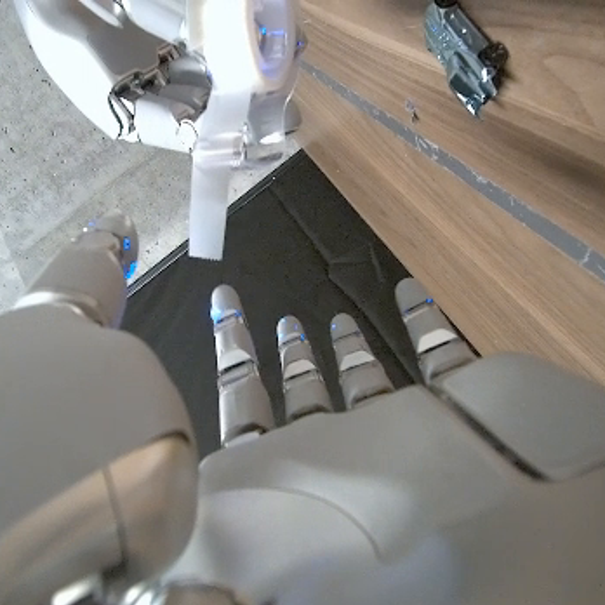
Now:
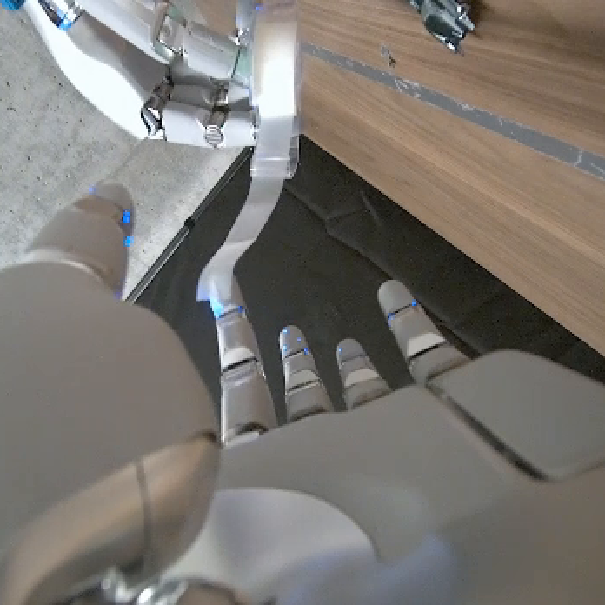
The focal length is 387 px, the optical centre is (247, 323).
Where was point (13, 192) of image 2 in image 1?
[30, 161]
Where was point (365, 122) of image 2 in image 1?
[383, 175]
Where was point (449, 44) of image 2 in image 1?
[469, 107]
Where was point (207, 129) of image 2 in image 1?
moved
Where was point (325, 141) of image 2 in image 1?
[344, 186]
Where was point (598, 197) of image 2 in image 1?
[600, 303]
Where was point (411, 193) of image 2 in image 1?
[416, 256]
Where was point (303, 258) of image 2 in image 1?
[299, 295]
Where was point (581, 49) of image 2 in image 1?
[603, 139]
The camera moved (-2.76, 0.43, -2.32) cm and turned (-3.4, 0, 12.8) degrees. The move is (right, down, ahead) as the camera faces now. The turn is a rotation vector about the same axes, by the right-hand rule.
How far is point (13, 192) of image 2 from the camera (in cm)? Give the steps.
Match in image 1: (30, 161)
Lens distortion: small, but non-square pixels can throw off triangulation
Estimated depth ~ 89.8 cm
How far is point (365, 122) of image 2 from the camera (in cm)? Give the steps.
Match in image 1: (383, 175)
Lens distortion: small, but non-square pixels can throw off triangulation
Estimated depth ~ 50.6 cm
